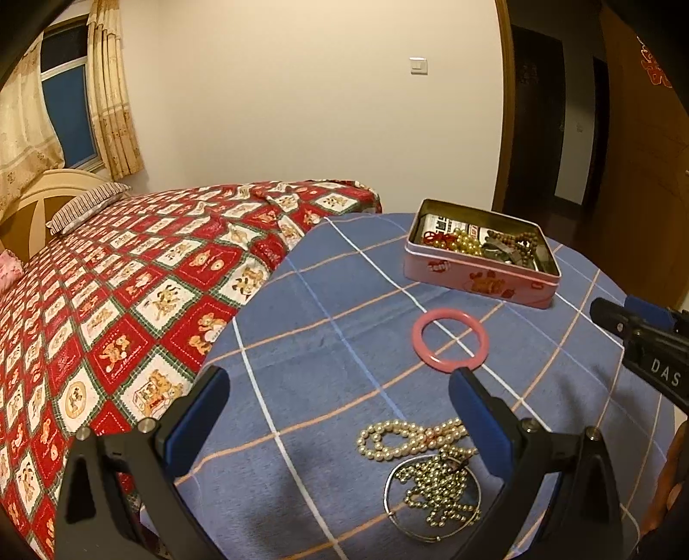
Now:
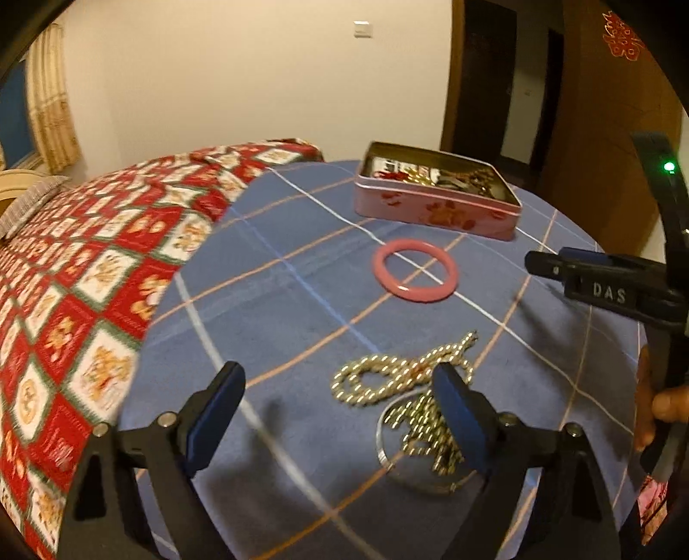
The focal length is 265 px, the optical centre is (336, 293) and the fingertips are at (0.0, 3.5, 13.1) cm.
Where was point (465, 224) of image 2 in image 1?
[504, 293]
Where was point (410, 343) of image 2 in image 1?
[431, 412]
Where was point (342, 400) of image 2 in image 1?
[362, 454]
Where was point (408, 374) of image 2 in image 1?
[422, 440]
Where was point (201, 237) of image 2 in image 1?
[258, 283]
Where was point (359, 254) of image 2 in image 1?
[400, 320]
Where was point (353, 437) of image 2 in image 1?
[365, 485]
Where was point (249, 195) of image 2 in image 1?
[305, 247]
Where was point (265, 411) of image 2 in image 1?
[294, 455]
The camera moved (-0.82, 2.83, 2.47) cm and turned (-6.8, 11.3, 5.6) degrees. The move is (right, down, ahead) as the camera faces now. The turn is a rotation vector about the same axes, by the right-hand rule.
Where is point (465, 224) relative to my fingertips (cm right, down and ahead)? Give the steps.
Same point in image 1: (504, 293)
Lens distortion: too large to triangulate
Depth ≈ 26.7 cm
Right of the camera ≈ 14.5 cm
Down from the camera ≈ -7.8 cm
Offset = (right, down, depth) - fingertips = (14.5, -7.8, 26.7) - (0.0, 3.5, 13.1) = (14.5, -11.3, 13.6) cm
Between the fingers? no
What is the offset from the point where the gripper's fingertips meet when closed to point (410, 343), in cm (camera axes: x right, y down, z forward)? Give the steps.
Same point in image 1: (431, 412)
Lens distortion: too large to triangulate
Depth ≈ 17.8 cm
Right of the camera ≈ 5.1 cm
Down from the camera ≈ 3.5 cm
Offset = (right, down, depth) - fingertips = (5.1, 3.5, 17.8) - (0.0, 3.5, 13.1) = (5.1, 0.0, 4.7) cm
Between the fingers? no
